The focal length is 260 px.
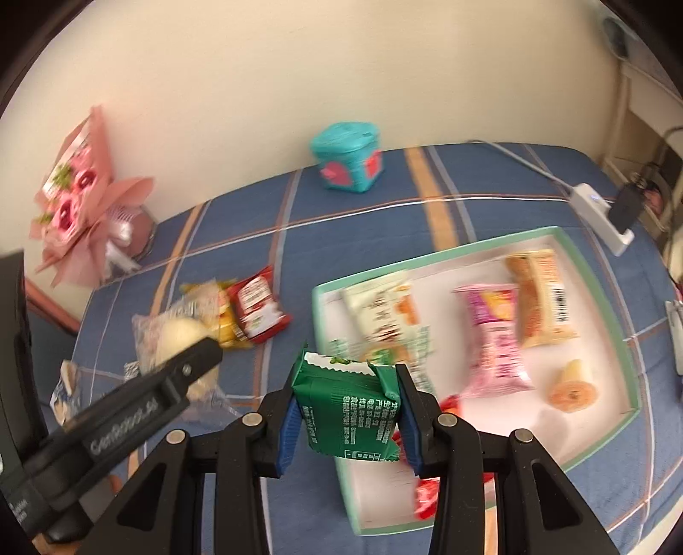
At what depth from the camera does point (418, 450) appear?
0.219 ft

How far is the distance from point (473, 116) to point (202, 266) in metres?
0.523

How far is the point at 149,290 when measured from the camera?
38.7cm

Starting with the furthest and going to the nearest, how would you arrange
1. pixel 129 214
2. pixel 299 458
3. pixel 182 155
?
pixel 182 155, pixel 129 214, pixel 299 458

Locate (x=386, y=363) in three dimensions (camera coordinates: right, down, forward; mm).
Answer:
(32, 49, 202)

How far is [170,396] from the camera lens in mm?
83

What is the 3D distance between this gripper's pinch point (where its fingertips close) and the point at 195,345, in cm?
9.1

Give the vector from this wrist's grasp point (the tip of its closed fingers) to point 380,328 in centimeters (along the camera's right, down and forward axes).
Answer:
(3.0, -1.2, 10.4)

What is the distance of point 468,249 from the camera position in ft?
0.811

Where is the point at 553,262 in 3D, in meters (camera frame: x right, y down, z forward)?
(0.207, -0.038, 0.199)

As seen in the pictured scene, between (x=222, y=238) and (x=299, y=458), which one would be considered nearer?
(x=299, y=458)

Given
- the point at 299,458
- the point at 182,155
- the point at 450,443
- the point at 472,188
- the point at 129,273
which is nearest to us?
the point at 450,443

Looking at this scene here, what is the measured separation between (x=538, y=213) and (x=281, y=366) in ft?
1.243

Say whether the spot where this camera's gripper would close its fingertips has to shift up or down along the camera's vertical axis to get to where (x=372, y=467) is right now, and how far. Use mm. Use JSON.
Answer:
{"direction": "down", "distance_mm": 108}

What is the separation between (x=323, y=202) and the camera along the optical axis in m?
0.366

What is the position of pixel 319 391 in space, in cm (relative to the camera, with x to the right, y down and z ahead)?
(-1.0, 3.4, 9.4)

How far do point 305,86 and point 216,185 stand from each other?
266mm

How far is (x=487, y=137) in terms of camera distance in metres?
0.363

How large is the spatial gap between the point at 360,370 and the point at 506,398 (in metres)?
0.173

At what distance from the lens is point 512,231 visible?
268mm

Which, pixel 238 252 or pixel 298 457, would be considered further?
pixel 238 252

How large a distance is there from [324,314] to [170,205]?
48.7 cm

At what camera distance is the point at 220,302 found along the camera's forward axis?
0.891 feet

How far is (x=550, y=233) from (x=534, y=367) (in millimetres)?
161

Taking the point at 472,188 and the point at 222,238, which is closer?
the point at 472,188

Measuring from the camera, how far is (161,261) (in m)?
0.417

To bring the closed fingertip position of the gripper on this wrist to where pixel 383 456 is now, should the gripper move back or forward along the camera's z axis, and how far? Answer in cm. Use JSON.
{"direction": "back", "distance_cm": 2.2}
